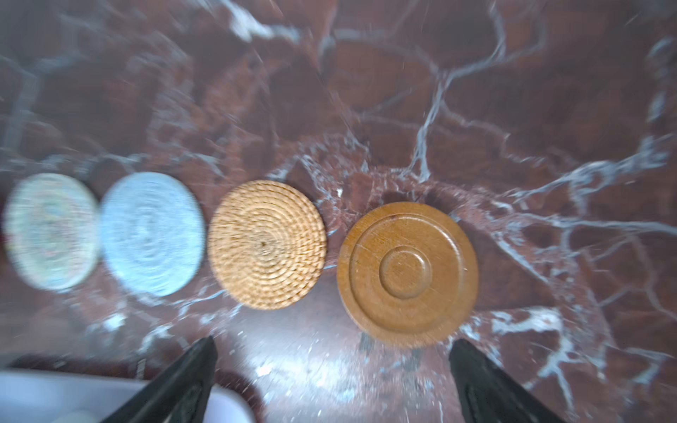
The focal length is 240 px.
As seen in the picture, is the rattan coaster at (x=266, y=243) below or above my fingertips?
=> Above.
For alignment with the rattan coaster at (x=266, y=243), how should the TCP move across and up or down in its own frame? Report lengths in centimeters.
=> left: 5.3; down: 3.0
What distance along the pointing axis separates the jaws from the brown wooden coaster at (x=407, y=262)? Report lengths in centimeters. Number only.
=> 9.4
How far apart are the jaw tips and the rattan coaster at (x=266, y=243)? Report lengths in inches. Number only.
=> 5.2
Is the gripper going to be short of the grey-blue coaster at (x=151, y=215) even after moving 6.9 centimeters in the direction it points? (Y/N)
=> Y.
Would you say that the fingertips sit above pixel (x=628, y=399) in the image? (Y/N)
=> Y.
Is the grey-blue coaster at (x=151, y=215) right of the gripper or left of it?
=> left
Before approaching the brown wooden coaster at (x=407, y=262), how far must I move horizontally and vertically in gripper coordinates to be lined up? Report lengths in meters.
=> right: 0.065; down: 0.033
